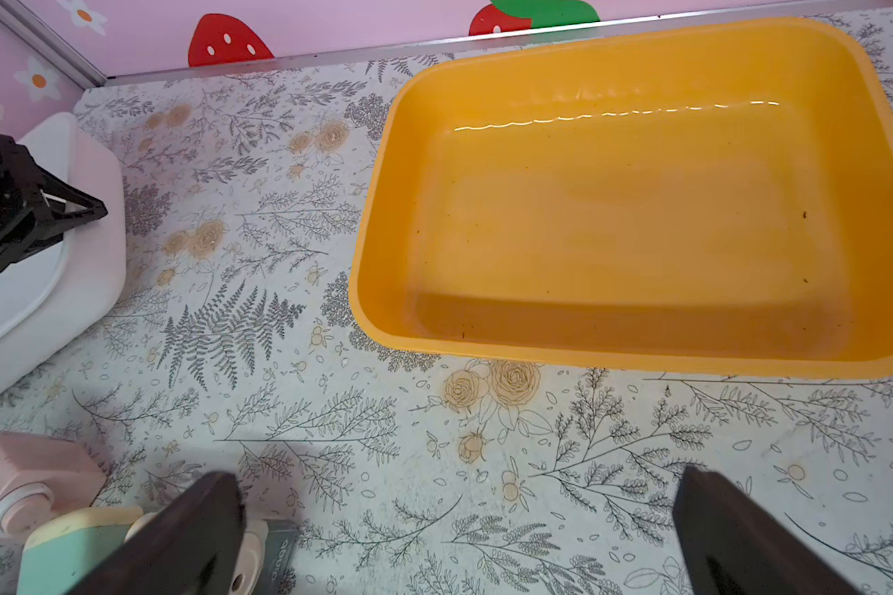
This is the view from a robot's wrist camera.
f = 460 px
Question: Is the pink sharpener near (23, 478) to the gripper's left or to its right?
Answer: Left.

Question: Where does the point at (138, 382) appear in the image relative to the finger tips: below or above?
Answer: Above.

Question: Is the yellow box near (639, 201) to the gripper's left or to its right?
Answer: Right.

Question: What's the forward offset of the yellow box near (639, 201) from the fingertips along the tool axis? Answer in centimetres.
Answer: 29.6 centimetres.

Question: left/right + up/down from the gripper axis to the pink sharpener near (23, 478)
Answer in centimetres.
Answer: 32.7 centimetres to the left / 21.6 centimetres down.

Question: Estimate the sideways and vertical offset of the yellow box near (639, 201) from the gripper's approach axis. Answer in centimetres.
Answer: 15.0 centimetres to the right / 5.7 centimetres down.

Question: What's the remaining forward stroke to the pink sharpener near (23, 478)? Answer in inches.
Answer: 6.7 inches.

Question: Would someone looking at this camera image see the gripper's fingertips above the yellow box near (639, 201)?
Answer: No.

